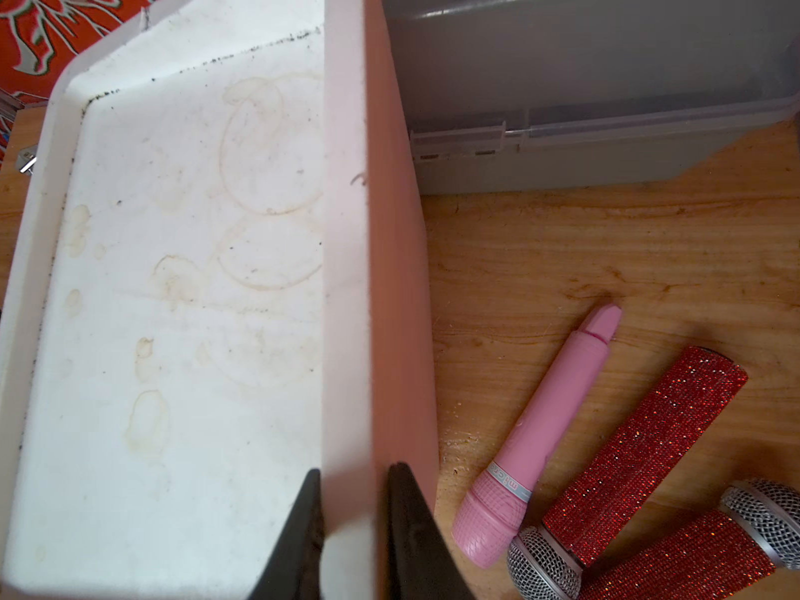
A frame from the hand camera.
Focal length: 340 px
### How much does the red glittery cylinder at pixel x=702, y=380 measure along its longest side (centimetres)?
18.3 cm

